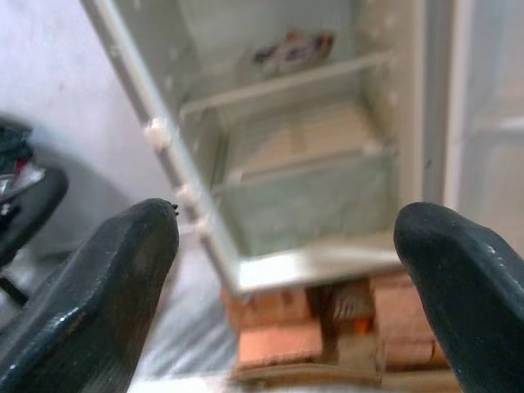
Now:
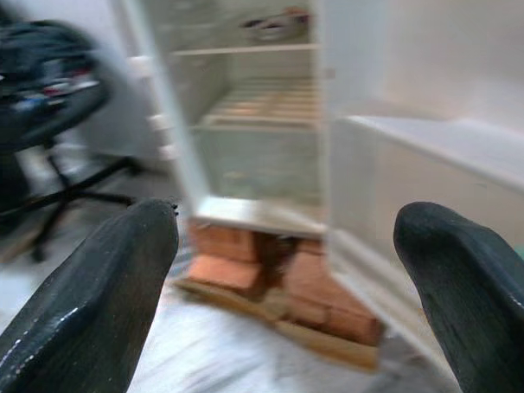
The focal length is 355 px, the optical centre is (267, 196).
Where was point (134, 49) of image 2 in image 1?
[145, 115]
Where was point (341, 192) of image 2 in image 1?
[468, 212]
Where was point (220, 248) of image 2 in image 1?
[269, 317]
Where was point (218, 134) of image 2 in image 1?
[247, 189]
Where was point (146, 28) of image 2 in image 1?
[154, 87]
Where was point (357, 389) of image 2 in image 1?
out of view
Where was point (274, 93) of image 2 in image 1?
[288, 128]
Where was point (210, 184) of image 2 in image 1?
[241, 249]
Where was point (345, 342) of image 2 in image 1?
hidden
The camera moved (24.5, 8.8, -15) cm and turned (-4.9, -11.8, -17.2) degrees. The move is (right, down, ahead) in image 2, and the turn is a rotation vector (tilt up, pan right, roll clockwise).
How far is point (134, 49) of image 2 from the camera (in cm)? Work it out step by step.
In image 1: (145, 115)
Lens distortion: small
Corrected for the turn = (145, 115) rotated by (4.9, 11.8, 17.2) degrees = (252, 65)
Disparity in x = 252 - 134 = 118 px
Pixels from centre = 252 - 267 = -15 px
Depth = (focal length × move right - pixels from centre × move ahead) / disparity = (355 × 24.5 - (-15) × (-15)) / 118 = (8697.5 - 225) / 118 = 8472.5 / 118 = 71.8 cm
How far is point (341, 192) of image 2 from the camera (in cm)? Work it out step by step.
In image 1: (468, 212)
Lens distortion: small
Corrected for the turn = (468, 212) rotated by (4.9, 11.8, 17.2) degrees = (564, 261)
Disparity in x = 564 - 341 = 223 px
Pixels from centre = 564 - 267 = 297 px
Depth = (focal length × move right - pixels from centre × move ahead) / disparity = (355 × 24.5 - 297 × (-15)) / 223 = (8697.5 - (-4455)) / 223 = 13152.5 / 223 = 59.0 cm
